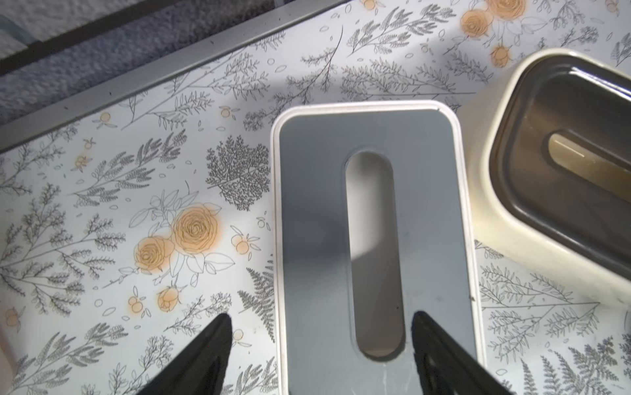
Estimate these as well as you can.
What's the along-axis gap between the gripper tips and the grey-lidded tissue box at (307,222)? 5.6 cm
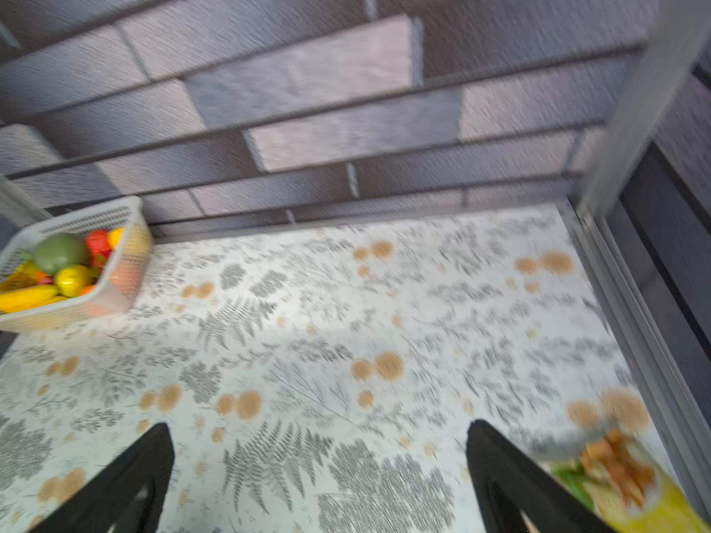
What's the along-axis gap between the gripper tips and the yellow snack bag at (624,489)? 9.8 cm
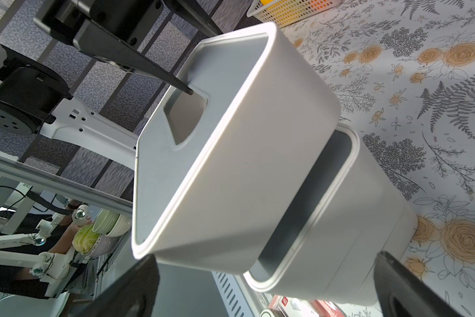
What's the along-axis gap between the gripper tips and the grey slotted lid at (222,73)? 7.1 cm
